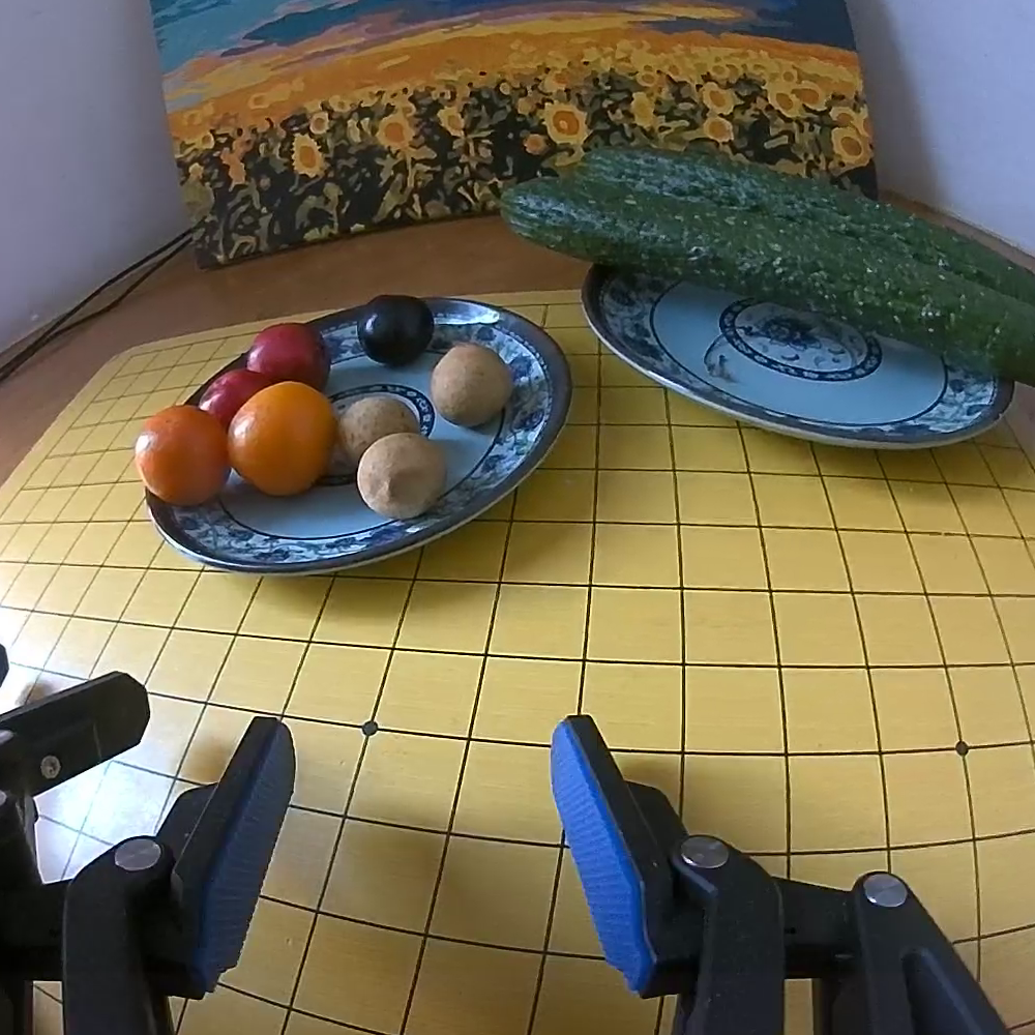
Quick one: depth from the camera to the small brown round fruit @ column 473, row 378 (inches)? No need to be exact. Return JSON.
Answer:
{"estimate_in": 7}
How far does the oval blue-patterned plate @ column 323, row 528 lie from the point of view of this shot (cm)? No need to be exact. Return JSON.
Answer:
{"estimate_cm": 19}
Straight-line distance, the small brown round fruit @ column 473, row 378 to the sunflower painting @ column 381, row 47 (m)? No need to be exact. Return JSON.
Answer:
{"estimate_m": 0.31}
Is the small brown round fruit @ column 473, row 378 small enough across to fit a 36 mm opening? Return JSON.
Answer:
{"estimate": true}
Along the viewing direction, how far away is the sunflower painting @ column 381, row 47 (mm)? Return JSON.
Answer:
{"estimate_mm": 312}
